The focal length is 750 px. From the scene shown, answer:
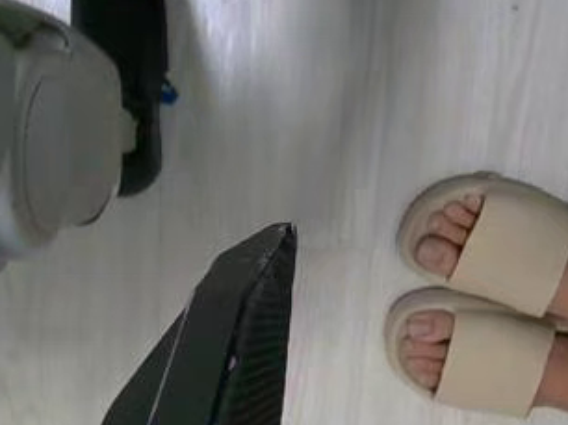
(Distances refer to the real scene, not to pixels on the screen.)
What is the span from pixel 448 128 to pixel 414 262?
0.399 feet

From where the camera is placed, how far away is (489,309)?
0.661 m

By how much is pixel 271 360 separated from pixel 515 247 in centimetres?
57.8

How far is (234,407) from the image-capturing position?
3.11 inches

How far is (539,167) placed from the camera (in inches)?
25.78

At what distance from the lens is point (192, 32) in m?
0.606

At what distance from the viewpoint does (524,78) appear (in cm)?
62.8

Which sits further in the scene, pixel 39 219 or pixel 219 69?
pixel 219 69

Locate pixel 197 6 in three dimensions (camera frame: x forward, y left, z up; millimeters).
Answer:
(600, 68, 164)

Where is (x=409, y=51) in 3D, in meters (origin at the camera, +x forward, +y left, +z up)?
(0.616, -0.105, 0.136)

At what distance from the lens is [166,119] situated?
0.626m

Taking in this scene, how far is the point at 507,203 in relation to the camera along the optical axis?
2.098 ft

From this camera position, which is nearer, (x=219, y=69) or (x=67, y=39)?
(x=67, y=39)

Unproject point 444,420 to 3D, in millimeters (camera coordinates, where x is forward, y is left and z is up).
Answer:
(720, -154, -198)

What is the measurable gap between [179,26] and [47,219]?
1.113 ft

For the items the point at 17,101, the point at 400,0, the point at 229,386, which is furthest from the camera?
the point at 400,0

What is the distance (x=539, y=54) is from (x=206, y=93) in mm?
286

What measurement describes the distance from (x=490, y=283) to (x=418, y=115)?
6.23 inches

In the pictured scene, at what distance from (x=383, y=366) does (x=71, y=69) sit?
46.6cm

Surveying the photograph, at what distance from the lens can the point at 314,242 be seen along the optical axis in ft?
2.180

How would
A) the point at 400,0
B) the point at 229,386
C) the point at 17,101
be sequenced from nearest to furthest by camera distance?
the point at 229,386 → the point at 17,101 → the point at 400,0

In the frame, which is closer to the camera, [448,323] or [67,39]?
[67,39]

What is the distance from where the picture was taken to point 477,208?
2.097 ft
